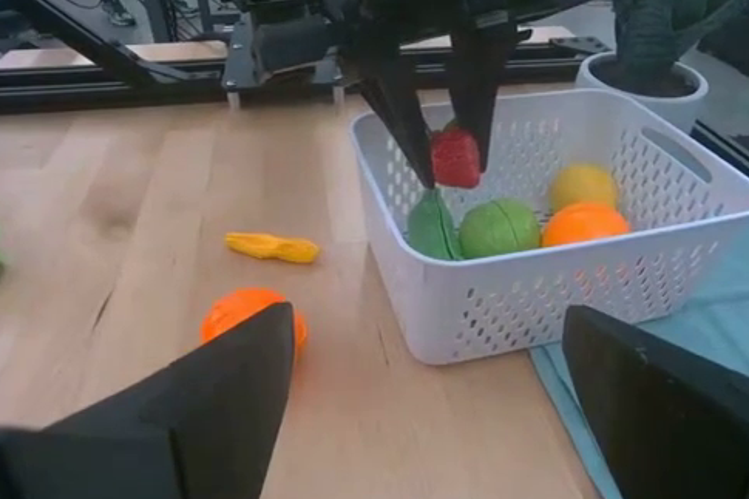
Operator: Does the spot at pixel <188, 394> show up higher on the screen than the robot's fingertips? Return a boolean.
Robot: False
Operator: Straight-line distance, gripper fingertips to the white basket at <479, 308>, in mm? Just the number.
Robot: 136
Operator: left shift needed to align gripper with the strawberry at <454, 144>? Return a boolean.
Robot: False
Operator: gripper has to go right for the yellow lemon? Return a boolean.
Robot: True
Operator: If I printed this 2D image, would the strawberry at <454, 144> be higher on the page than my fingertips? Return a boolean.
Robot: True
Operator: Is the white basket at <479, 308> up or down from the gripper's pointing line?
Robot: down
